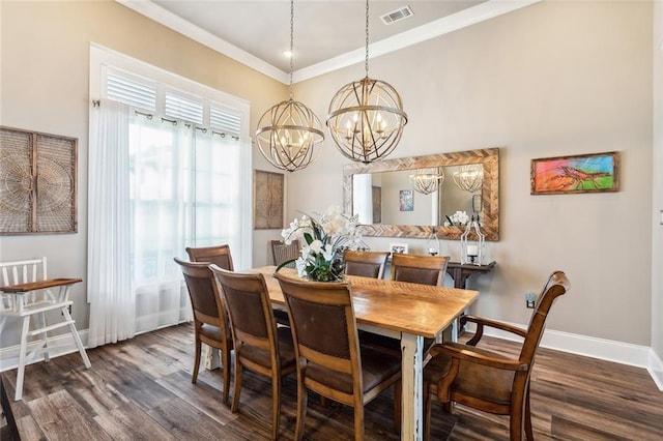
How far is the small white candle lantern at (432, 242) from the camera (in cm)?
407.4
